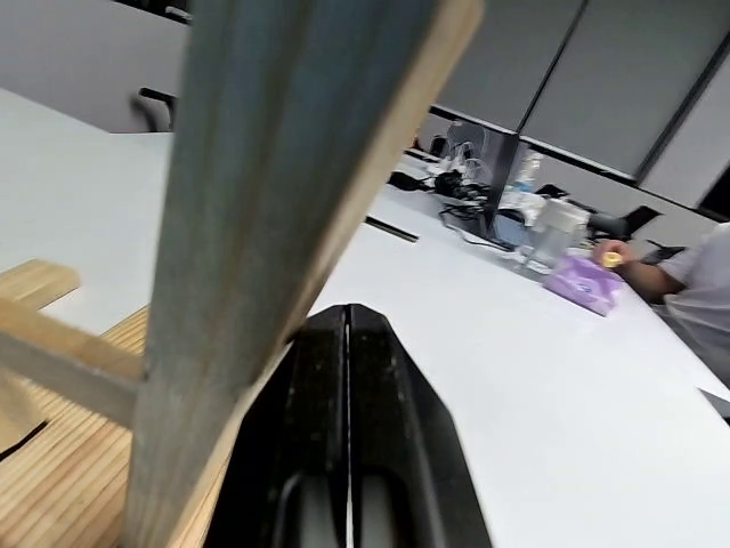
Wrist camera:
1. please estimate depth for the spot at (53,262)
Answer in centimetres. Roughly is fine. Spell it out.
thirty-one centimetres
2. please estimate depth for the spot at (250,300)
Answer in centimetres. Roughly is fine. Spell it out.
six centimetres
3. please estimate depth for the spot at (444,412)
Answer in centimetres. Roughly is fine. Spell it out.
six centimetres
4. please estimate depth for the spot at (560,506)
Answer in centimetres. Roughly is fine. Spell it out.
twenty-five centimetres
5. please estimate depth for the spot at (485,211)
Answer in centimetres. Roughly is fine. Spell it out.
eighty-three centimetres
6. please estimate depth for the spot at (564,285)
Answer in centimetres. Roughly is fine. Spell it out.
sixty-three centimetres
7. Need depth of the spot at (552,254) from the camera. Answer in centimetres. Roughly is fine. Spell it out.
sixty-nine centimetres
